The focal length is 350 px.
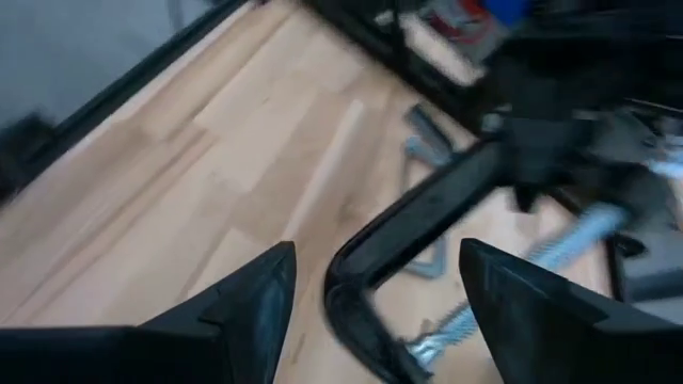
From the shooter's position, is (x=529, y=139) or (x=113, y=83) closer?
(x=529, y=139)

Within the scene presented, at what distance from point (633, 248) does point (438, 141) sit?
46.3 centimetres

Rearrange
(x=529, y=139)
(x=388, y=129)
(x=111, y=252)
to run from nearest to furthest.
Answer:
(x=529, y=139) < (x=111, y=252) < (x=388, y=129)

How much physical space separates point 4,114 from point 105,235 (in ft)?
0.390

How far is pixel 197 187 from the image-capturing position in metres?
0.313

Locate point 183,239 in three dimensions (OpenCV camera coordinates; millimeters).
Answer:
(-135, 38, 289)

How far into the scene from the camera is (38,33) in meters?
0.301

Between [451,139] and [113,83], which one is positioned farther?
[451,139]

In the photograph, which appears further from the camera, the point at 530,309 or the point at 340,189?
the point at 340,189

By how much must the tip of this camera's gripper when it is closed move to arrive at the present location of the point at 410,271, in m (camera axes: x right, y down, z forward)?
(0.065, 0.069, 0.282)

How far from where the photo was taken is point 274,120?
38.7 centimetres

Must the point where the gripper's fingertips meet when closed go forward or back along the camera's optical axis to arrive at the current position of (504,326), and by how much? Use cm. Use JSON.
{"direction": "back", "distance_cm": 3.1}

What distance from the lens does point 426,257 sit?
0.414 meters

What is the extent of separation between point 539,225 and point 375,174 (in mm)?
322

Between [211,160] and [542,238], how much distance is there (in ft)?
1.671

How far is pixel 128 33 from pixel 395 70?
1.157 feet

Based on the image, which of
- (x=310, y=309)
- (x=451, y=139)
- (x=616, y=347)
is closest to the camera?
(x=616, y=347)

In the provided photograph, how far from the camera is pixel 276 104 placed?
397 mm

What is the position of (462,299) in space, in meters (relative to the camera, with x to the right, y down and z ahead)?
(0.144, 0.126, 0.415)

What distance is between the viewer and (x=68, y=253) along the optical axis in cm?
24.6

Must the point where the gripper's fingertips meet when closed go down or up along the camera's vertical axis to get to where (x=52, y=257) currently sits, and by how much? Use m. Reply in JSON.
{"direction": "down", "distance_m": 0.026}

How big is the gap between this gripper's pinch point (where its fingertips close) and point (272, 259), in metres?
0.036

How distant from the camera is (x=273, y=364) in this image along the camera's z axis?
84 millimetres

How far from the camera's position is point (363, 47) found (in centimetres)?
52.1

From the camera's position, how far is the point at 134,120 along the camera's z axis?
1.016 feet

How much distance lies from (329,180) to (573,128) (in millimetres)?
260

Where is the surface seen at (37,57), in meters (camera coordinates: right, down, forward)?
(-0.261, -0.117, 0.292)
